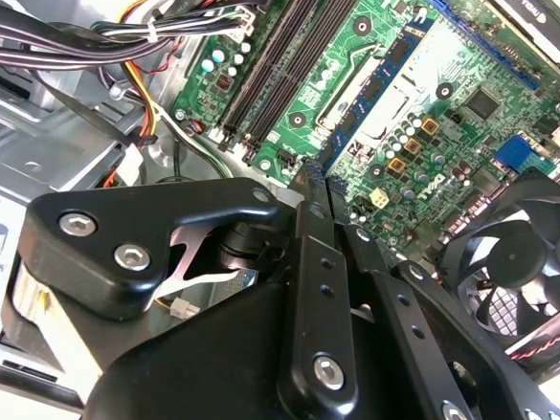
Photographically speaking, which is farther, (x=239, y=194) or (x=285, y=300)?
(x=239, y=194)

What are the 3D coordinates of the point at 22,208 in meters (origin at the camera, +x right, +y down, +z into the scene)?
(-0.101, -0.001, 0.150)

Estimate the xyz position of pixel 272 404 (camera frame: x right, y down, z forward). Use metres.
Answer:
(-0.001, 0.032, 0.062)

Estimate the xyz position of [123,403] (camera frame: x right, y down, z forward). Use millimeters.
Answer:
(-22, 27, 53)

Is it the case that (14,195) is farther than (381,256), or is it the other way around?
(14,195)

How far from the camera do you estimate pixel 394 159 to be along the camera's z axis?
283mm

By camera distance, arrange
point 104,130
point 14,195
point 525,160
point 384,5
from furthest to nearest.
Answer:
point 525,160 > point 384,5 > point 104,130 > point 14,195

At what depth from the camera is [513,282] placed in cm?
21.2

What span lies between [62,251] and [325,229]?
0.071 meters

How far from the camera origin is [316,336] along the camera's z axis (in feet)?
0.228

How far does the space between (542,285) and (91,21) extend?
1.076 ft

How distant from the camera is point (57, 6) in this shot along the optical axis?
0.257 m

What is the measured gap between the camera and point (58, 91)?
0.634 feet

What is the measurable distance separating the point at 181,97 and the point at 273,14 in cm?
8.4

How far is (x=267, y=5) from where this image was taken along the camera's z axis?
0.231 m

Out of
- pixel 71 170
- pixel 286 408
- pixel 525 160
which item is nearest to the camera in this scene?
pixel 286 408

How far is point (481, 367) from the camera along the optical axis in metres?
0.089

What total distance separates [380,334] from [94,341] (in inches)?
2.33

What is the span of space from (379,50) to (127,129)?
0.171m

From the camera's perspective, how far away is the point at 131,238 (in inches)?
3.09

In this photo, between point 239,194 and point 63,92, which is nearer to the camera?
point 239,194

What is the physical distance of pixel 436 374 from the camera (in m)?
0.072
